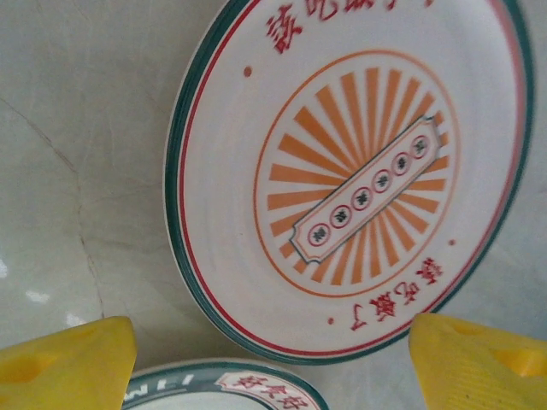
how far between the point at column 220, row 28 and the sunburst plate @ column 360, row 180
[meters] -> 0.09 m.
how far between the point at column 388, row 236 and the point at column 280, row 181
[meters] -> 0.07 m.
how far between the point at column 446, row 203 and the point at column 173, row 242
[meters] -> 0.15 m.
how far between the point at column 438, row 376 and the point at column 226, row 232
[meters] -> 0.08 m.
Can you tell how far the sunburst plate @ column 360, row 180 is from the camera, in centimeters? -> 15 cm.
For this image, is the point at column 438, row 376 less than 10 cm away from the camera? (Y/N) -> Y.
